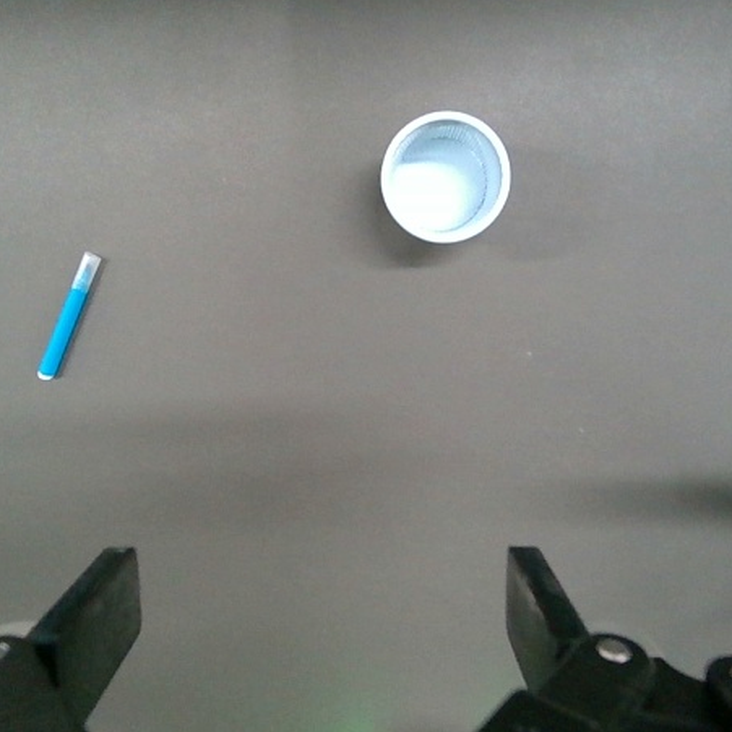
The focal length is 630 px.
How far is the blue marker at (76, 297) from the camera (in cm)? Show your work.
Real size ≈ 13.1 cm
Edges: (44, 378), (94, 254)
Size in pixels = √((94 − 44)² + (378 − 254)²) = 134 px
Depth = focal length × real size / size in pixels = 630 × 13.1 / 134 = 61.6 cm
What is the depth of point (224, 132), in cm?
54.7
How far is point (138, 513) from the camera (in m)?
0.64
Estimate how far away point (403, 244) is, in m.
0.55
